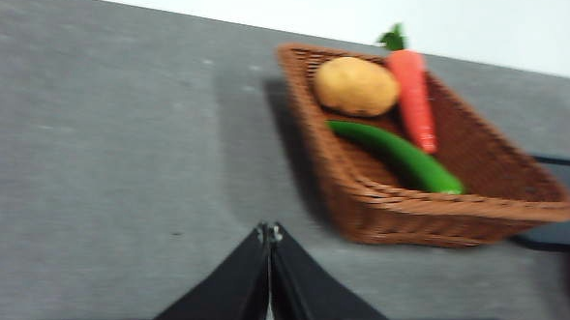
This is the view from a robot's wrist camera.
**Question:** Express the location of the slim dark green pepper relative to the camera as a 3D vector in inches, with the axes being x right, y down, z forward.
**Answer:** (4.4, 0.4, 15.2)

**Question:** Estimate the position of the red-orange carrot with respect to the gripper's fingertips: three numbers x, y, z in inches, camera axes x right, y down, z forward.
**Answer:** (6.0, -3.4, 13.3)

